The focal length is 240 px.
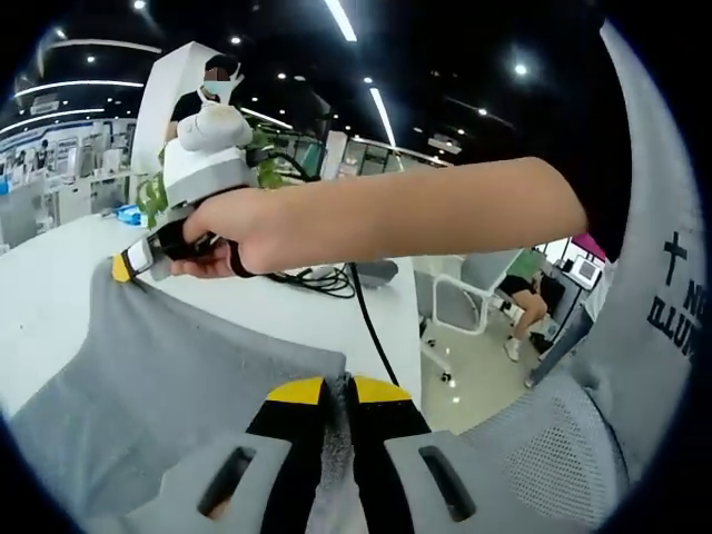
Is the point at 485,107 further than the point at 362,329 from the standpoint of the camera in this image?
Yes

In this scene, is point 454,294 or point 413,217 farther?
point 454,294

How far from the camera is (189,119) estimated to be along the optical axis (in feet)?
0.380

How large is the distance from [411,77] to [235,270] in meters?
3.974

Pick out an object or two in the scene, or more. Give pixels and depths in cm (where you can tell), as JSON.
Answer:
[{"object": "table edge stand office chairs", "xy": [468, 288], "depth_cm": 96.1}, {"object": "grey towel", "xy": [155, 367]}, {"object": "white table", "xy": [45, 239]}]

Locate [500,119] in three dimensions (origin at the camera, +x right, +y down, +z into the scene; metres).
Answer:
(2.559, -2.533, 2.698)

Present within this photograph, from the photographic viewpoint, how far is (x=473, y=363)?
5.104 feet

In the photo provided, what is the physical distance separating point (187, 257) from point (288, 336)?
8.05 inches

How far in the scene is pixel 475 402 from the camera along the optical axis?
120.1cm

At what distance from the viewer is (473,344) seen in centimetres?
177.8

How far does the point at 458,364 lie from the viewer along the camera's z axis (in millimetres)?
1515

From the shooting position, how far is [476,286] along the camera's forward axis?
1.102 meters

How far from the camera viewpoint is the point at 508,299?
188.7 centimetres

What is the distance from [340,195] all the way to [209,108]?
12.6 cm

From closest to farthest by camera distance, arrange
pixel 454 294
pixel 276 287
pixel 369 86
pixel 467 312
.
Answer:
pixel 276 287
pixel 467 312
pixel 454 294
pixel 369 86

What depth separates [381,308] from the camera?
1.545ft

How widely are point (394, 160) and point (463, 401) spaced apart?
581.9 centimetres

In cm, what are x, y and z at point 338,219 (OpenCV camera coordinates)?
(-0.4, -2.6, 11.6)
